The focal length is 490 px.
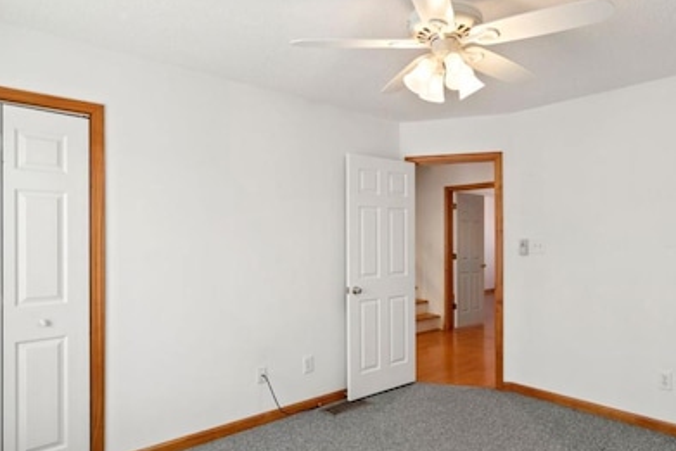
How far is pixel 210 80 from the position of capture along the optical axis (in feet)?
10.9

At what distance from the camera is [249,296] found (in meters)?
3.51

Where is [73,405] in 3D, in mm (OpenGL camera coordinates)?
(-1414, -972, -2826)

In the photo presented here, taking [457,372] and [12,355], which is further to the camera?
[457,372]

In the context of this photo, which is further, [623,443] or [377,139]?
[377,139]

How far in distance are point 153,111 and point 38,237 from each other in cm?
95

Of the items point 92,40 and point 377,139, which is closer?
point 92,40

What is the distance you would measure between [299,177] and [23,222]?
1.75m

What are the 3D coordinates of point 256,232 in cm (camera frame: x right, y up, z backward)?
(-56, -5, -356)

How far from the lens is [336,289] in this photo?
402 cm

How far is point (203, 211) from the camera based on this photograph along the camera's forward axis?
3.30 metres

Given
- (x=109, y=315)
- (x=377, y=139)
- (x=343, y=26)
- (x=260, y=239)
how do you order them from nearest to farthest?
(x=343, y=26), (x=109, y=315), (x=260, y=239), (x=377, y=139)

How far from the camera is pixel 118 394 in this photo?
2960mm

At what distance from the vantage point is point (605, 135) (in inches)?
136

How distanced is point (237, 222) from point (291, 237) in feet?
1.51

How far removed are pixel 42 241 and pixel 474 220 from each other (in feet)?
18.6

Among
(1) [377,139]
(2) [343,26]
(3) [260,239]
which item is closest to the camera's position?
(2) [343,26]

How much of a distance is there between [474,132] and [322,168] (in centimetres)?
140

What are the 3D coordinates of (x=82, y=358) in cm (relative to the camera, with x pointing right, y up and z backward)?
(-138, -73, -285)

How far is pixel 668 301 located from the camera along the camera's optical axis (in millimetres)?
3119

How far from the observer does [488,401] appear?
3810 mm

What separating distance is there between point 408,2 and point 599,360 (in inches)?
114

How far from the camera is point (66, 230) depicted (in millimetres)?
2811
